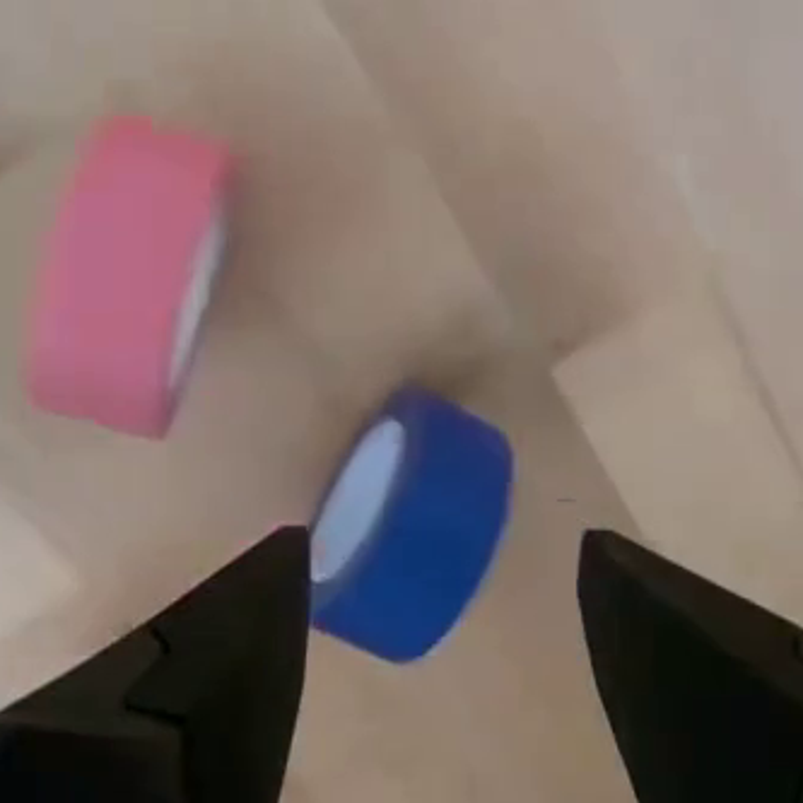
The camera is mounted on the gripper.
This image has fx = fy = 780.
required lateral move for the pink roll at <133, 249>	left
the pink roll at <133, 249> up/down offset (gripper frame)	3.9 centimetres up
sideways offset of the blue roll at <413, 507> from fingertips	0.4 centimetres to the left
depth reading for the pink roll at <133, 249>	12.9 centimetres
